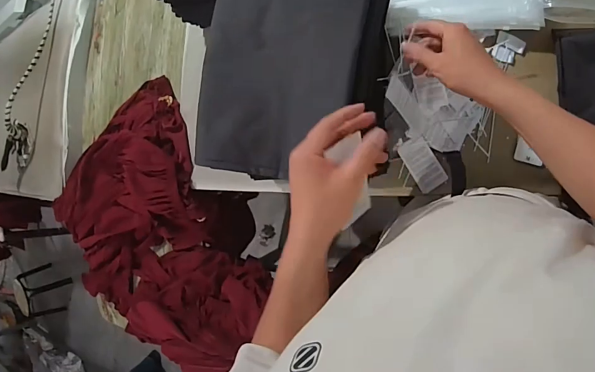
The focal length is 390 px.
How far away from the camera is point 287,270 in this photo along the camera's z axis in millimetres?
402

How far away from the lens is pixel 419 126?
2.139 ft

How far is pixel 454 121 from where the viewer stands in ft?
2.107

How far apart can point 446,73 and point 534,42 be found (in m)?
0.340

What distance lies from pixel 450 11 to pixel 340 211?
46.5cm

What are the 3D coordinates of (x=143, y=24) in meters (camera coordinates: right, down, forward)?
(-0.517, -0.483, 1.083)

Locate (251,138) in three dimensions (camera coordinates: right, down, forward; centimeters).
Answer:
(-7.0, -6.8, 56.9)

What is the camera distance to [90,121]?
1237 mm

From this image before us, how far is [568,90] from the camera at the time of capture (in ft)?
1.740

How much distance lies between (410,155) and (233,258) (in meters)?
0.586

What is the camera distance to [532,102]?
1.178 ft

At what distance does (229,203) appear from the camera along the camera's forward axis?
1.067 metres

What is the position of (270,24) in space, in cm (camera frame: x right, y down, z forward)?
(-4.6, -22.2, 50.8)

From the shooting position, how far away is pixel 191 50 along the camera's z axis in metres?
0.909

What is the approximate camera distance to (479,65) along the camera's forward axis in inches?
15.26

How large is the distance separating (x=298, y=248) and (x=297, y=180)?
0.225 feet
